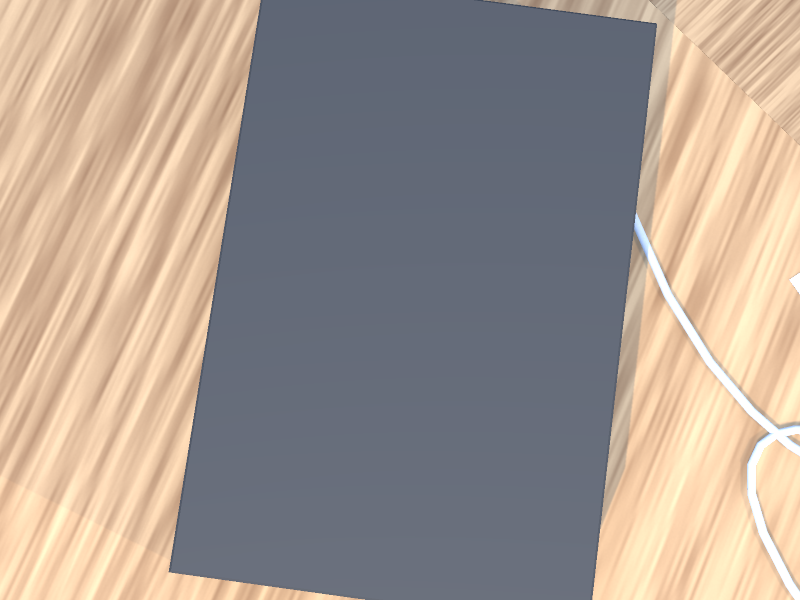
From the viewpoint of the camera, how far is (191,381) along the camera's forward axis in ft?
1.962

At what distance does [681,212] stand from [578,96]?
95 millimetres

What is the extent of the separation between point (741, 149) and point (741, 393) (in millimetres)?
98

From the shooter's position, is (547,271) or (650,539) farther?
(650,539)

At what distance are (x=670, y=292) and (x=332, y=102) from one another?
158 millimetres

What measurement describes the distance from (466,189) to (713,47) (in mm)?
151

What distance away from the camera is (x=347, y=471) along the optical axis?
51.5 centimetres

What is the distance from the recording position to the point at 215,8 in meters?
0.625

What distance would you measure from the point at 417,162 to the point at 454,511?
4.71 inches

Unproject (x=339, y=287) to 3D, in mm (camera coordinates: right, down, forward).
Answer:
(-20, -4, 526)

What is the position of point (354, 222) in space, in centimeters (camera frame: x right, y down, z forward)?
(-1.6, -2.6, 53.0)

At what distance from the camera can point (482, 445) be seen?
1.697 ft

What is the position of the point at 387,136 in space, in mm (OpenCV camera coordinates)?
(-4, -56, 536)

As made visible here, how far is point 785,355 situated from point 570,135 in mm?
136

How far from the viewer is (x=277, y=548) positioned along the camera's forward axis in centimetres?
51.1

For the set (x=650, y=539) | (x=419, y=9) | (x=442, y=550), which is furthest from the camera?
(x=650, y=539)

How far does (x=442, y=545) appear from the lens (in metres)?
0.511

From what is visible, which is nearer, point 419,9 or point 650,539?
point 419,9

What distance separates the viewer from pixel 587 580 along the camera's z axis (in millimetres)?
510

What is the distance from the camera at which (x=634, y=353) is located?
0.601 metres

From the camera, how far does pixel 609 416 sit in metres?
0.519

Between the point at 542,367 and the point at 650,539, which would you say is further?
the point at 650,539

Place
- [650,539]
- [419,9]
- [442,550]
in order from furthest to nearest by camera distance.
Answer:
1. [650,539]
2. [419,9]
3. [442,550]
